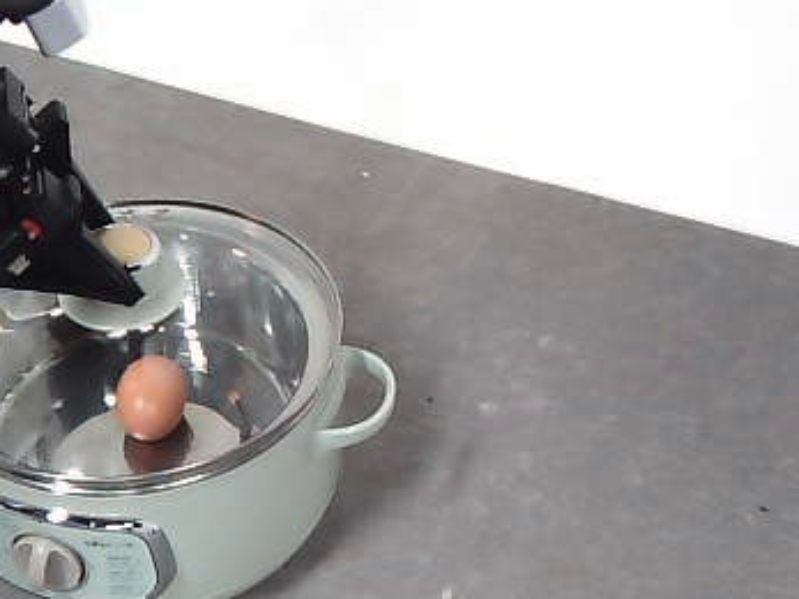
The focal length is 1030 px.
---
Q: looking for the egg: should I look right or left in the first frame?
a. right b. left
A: b. left
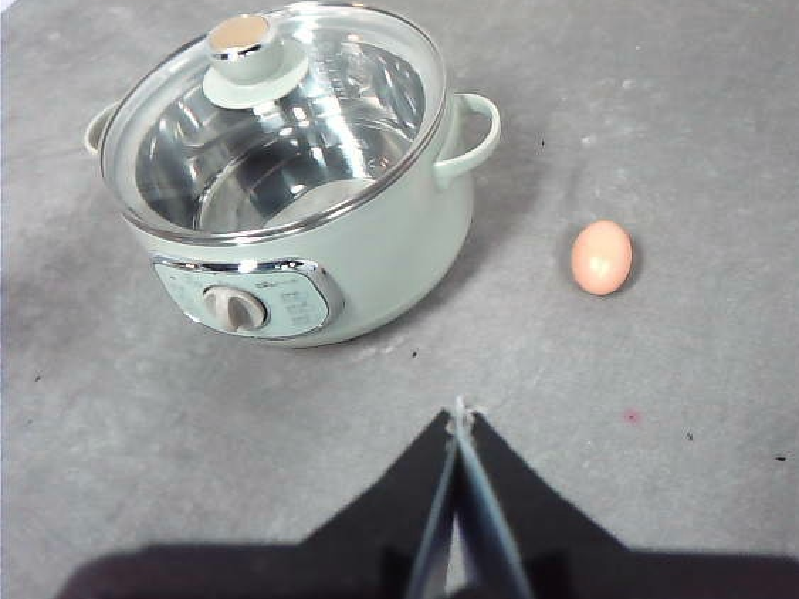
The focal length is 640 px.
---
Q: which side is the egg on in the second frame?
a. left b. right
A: b. right
